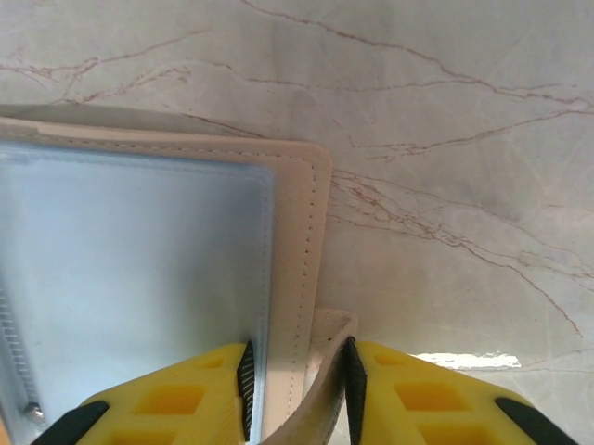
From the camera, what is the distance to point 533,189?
0.078 m

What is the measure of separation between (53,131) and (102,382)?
0.068 metres

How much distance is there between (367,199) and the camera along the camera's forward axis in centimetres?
8.0

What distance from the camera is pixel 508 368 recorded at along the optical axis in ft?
0.327

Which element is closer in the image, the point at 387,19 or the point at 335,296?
the point at 387,19

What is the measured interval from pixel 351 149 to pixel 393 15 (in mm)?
25

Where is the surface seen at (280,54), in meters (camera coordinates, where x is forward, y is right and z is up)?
(0.069, -0.002, 0.032)

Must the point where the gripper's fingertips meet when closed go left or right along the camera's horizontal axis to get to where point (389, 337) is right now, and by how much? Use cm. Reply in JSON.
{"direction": "right", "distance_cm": 2.4}

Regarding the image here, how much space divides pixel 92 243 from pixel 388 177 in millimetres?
68

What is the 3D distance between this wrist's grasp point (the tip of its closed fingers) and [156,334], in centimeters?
3.7

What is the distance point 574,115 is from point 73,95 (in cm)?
10.0

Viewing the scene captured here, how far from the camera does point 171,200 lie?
0.260 feet

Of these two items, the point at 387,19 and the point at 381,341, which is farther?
the point at 381,341

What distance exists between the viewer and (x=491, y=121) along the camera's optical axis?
7.3 centimetres

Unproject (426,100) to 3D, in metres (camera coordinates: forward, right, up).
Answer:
(0.071, 0.026, 0.024)

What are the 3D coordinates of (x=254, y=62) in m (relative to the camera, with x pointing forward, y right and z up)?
(0.070, -0.007, 0.031)

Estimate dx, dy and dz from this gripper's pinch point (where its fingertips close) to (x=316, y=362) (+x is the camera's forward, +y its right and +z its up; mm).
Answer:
(5, 5, -2)

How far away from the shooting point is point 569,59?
0.221ft

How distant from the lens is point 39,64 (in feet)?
0.233

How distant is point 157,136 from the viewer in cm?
7.5

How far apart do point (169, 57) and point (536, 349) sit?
114 millimetres

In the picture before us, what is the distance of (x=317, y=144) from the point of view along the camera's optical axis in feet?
0.248
